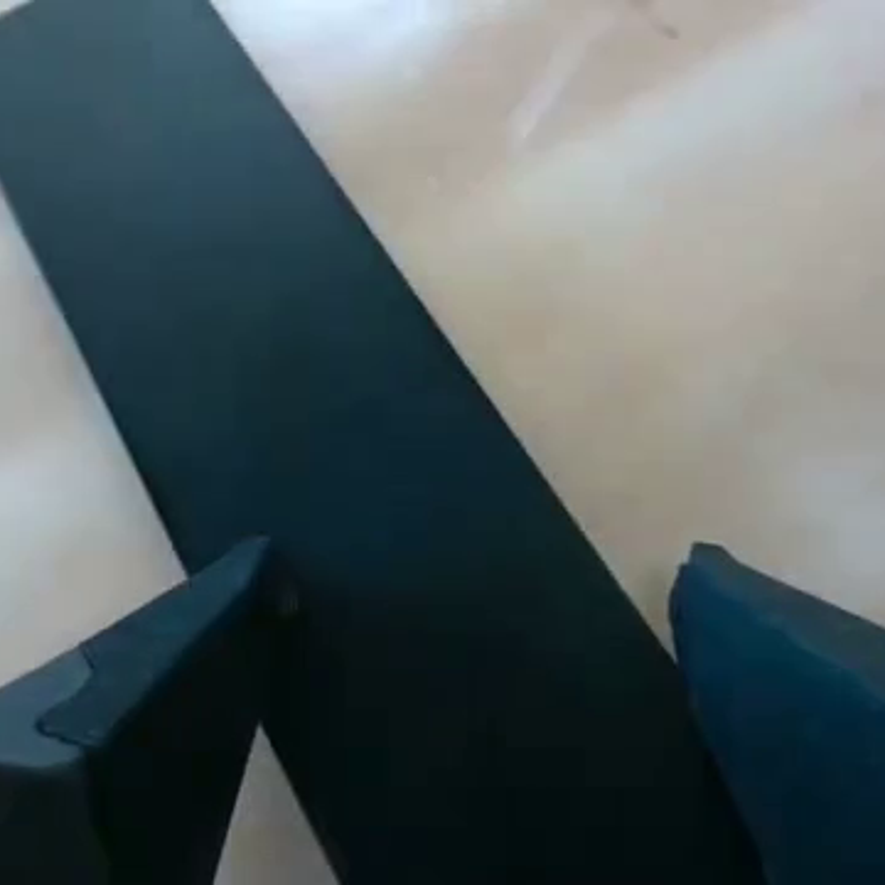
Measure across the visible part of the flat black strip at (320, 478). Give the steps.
Physical size ≈ 4.8 cm
Opposite edges: (178, 549), (484, 398)
Apparent size = √((484 - 178)² + (549 - 398)²) = 341 px
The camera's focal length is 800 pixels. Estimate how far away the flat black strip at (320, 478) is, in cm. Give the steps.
Depth = focal length · physical size / apparent size = 800 · 4.8 / 341 = 11.3 cm
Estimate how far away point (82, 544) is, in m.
0.114
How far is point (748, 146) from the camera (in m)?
0.128
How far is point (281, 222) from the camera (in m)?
0.126
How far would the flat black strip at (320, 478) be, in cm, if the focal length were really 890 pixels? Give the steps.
Depth = focal length · physical size / apparent size = 890 · 4.8 / 341 = 12.5 cm
